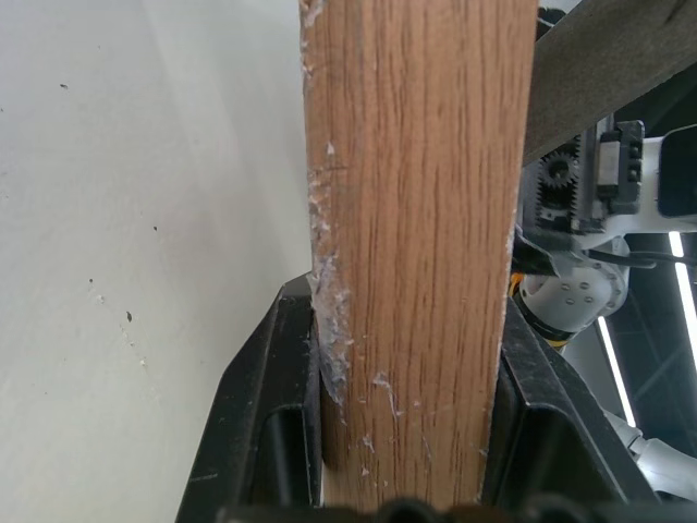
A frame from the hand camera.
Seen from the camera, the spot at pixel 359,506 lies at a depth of 7 centimetres.
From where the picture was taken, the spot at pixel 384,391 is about 6 centimetres away.
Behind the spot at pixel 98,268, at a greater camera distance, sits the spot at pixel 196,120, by 6 centimetres.
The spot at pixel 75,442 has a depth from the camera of 12 centimetres.
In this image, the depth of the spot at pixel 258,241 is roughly 23 centimetres.
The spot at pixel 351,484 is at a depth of 7 centimetres.
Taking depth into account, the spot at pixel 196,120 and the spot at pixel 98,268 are 10 centimetres apart.
